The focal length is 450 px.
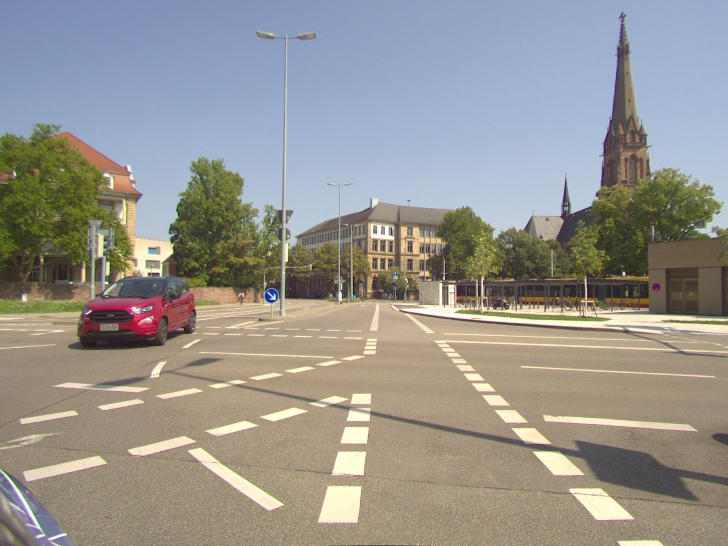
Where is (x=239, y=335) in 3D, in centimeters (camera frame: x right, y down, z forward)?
(-371, 181, 1365)

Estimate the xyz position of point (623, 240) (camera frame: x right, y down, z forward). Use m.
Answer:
(43.02, -5.31, 73.76)

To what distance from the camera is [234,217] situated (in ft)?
235

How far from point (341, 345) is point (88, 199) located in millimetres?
50968

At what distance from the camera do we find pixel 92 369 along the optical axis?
8.41 meters

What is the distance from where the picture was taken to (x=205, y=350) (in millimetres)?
10618

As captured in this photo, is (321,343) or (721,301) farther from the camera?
(721,301)

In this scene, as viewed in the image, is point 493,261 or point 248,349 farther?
point 493,261

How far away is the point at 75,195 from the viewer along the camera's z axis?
49.1m

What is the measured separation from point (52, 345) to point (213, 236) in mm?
65331

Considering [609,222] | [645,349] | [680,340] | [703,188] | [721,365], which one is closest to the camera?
[721,365]

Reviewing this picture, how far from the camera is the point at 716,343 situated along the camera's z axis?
39.6 feet

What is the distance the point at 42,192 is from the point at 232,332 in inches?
1682

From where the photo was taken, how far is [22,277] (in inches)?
2011

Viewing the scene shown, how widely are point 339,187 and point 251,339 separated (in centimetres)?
3592

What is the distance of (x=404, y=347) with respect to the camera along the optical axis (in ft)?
36.1

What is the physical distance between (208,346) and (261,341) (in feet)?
4.55

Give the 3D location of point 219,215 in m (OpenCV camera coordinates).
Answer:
(-22.96, -8.90, 72.97)

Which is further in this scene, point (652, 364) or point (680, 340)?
point (680, 340)

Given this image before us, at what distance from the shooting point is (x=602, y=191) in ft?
255

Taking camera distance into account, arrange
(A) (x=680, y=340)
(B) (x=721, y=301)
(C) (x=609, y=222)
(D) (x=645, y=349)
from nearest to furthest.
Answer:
(D) (x=645, y=349)
(A) (x=680, y=340)
(B) (x=721, y=301)
(C) (x=609, y=222)

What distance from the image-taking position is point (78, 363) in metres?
9.07

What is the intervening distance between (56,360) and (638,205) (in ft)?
280
